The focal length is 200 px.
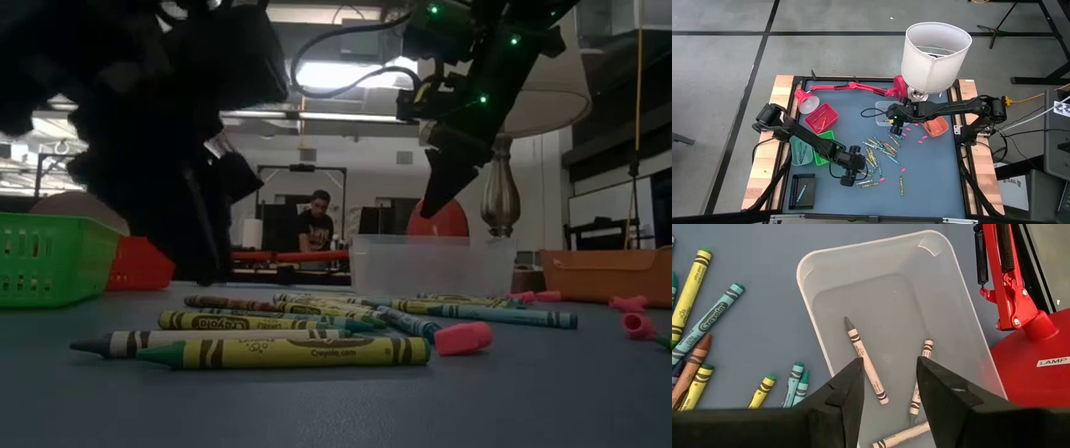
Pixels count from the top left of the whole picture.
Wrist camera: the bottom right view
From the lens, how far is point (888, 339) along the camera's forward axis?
0.21 meters

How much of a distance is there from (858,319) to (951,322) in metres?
0.09

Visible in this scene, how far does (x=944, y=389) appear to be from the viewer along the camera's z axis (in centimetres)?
7.5

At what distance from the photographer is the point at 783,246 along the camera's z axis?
194 mm

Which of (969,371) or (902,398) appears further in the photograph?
(902,398)

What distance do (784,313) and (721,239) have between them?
0.09 meters

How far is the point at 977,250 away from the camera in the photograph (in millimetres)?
206

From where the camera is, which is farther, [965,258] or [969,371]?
[965,258]

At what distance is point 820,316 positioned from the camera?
195 millimetres

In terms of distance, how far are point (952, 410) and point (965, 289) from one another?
122 millimetres

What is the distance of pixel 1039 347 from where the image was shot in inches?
7.32

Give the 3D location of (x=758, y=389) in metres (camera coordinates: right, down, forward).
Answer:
(-0.094, 0.046, 0.169)

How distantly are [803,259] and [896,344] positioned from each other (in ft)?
0.41

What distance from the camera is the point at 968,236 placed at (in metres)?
0.26

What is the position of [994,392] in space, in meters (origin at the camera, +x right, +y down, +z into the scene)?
(0.104, 0.049, 0.170)

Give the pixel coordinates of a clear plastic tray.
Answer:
(806, 267)

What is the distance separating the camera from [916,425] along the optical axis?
20.4cm

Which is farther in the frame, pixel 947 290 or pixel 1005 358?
pixel 1005 358
